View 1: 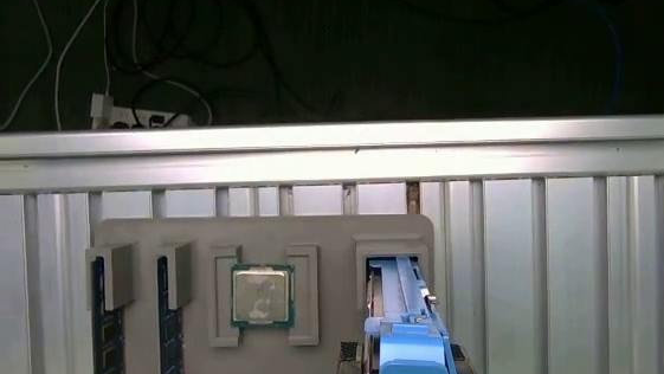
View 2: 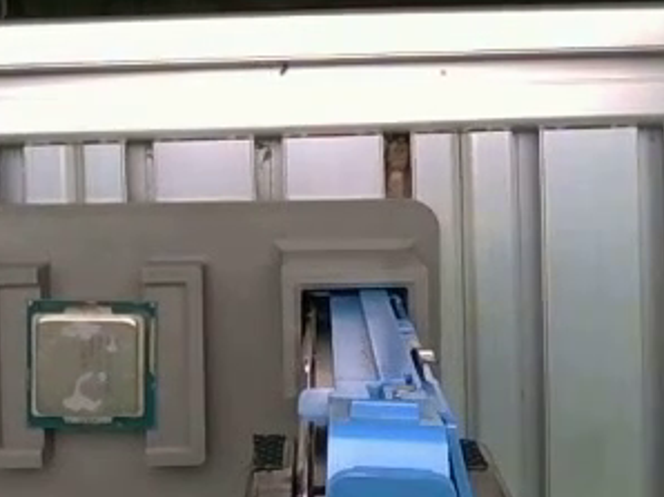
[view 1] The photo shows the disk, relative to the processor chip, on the right.
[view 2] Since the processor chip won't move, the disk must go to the left in the image to meet it.
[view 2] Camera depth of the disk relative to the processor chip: closer.
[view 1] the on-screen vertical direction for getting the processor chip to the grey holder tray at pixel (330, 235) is up
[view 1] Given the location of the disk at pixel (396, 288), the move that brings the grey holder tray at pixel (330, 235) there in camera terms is 1.4 inches to the right, 0.5 inches down and 3.4 inches back.
